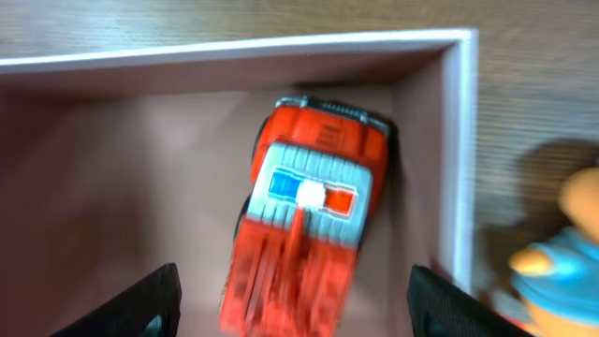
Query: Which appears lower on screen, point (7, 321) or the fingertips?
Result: In the 2D image, point (7, 321) appears lower than the fingertips.
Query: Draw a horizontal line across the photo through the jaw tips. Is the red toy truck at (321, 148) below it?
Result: No.
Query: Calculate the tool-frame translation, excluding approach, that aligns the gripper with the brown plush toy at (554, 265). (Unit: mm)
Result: Move the gripper 123 millimeters right and 31 millimeters down.
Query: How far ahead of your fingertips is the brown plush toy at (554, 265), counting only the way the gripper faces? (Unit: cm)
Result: Close to 4.1 centimeters.
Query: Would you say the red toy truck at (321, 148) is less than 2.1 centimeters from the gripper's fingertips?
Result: no
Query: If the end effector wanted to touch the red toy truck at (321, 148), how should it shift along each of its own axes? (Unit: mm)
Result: The fingertips will meet the red toy truck at (321, 148) after a gripper-frame move of 10 millimeters right, 28 millimeters up and 42 millimeters forward.
